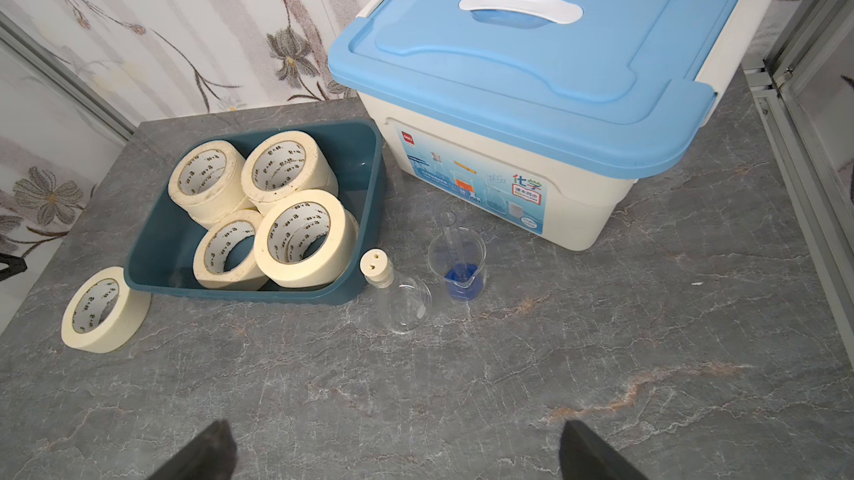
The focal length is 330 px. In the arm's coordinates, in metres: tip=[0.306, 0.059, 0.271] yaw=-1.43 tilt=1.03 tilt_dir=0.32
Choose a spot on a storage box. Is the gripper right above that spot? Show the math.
Storage box: at (541, 83)
Going straight down, the gripper lands at: (473, 457)
Gap right in the image: about 0.091 m
Gap up in the image: about 0.230 m
Image right, in the arm's axes = (cos(yaw), sin(yaw)) = (cos(-1.43), sin(-1.43)) = (0.140, -0.990)
Image up, in the arm's axes = (-sin(yaw), cos(yaw)) = (0.990, 0.140)
Move = gap right * image right + gap up * image up = 0.091 * (0.140, -0.990) + 0.230 * (0.990, 0.140) = (0.240, -0.058) m
Goal = tip + move = (0.306, 0.059) + (0.240, -0.058) = (0.546, 0.001) m
Length of the move = sqrt(0.240^2 + (-0.058)^2) = 0.247 m
Lined up (within 0.02 m)? 0.247 >= 0.02, so no
